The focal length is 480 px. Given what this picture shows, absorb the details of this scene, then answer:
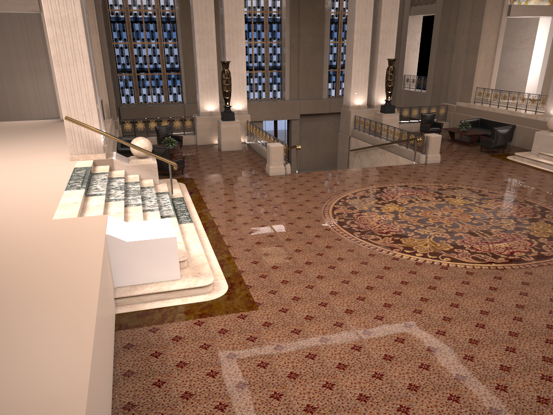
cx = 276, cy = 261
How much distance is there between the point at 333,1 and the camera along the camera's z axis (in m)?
23.6

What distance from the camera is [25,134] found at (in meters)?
13.6

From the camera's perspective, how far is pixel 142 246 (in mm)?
6590

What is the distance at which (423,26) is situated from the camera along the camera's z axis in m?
25.4

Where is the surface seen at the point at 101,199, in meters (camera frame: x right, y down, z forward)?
(-3.03, -1.08, 8.25)

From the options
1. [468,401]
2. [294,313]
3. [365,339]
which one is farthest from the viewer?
[294,313]

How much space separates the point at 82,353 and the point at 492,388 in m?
4.00

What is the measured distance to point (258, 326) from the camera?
6.03m

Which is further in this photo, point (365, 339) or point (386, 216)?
point (386, 216)

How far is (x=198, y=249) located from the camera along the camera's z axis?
7930 mm

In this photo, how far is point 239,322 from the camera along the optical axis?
613 cm

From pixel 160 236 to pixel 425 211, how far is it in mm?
5995

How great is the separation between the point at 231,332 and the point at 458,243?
15.7ft

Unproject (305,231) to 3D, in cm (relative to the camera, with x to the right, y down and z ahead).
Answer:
(56, -58, 910)

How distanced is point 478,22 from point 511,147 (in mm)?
5376

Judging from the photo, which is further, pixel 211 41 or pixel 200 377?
pixel 211 41

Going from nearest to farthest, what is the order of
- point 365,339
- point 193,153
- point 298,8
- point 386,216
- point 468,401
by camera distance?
point 468,401, point 365,339, point 386,216, point 193,153, point 298,8

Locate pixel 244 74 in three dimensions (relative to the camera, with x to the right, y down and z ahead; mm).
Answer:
(-1117, -6640, 16828)

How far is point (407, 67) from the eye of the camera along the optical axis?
23.4 meters

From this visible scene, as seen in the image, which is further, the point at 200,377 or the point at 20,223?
the point at 20,223

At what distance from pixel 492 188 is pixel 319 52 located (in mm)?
15155

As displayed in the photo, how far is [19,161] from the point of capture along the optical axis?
1042cm

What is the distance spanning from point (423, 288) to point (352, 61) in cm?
1337
